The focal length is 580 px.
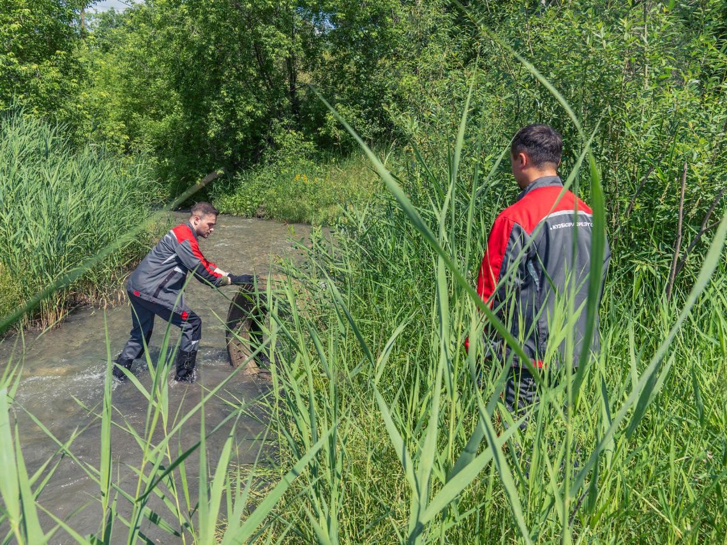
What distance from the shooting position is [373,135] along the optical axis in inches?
728

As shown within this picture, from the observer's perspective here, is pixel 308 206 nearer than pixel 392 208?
No

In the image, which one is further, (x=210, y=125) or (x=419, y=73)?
(x=210, y=125)

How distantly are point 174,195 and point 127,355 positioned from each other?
47.5 ft

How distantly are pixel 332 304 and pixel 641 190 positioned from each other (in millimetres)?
2124

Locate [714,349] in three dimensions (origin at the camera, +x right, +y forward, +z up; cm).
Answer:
(161, 271, -35)

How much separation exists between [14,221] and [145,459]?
7168 millimetres

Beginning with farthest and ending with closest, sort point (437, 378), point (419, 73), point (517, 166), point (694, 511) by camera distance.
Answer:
point (419, 73) > point (517, 166) > point (694, 511) > point (437, 378)

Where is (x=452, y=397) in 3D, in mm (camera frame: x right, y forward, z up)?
(183, 1195, -258)

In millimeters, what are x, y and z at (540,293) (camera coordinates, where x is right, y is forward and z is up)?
(882, 2918, -107)

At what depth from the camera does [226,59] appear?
18240 mm

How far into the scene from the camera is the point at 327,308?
385cm

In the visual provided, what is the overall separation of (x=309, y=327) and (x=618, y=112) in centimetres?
291

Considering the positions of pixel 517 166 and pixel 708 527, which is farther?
pixel 517 166

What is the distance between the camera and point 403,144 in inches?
334

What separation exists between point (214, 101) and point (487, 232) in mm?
16178

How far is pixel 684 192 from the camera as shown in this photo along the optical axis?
3429 millimetres

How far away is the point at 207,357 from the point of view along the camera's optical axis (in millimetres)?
6781

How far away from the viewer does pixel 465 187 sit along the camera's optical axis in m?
3.88

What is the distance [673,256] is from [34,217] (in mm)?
7222

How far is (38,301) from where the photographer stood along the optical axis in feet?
1.78

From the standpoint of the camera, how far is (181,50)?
61.2 ft

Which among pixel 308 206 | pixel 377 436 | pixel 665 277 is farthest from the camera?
pixel 308 206
